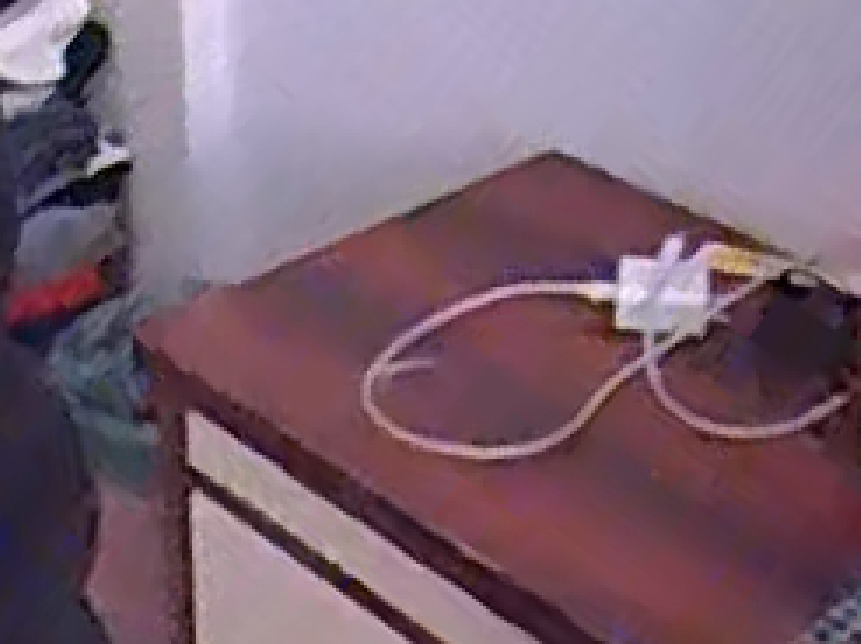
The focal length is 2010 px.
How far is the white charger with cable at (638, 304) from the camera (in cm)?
112.2
